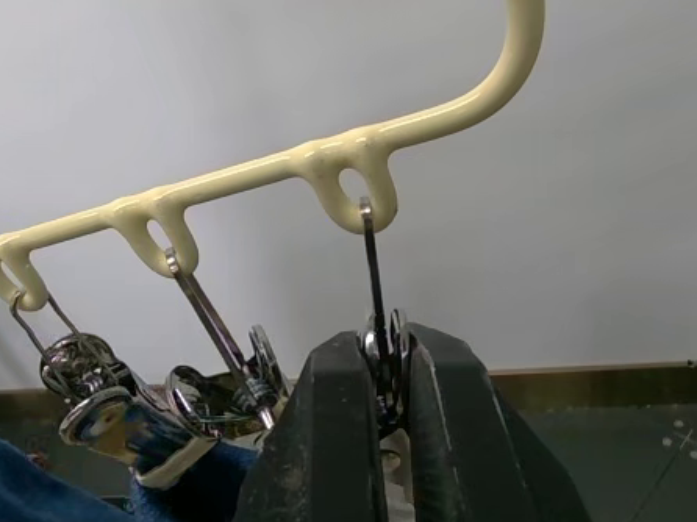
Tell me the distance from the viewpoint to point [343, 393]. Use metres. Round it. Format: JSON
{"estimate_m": 0.08}
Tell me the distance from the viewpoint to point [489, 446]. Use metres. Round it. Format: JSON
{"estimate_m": 0.07}
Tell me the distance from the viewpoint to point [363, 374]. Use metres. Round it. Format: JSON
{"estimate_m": 0.08}
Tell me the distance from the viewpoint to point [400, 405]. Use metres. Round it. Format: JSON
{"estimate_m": 0.09}
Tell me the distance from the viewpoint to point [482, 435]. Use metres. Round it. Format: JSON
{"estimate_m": 0.07}
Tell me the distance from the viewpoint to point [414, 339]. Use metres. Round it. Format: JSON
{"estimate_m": 0.09}
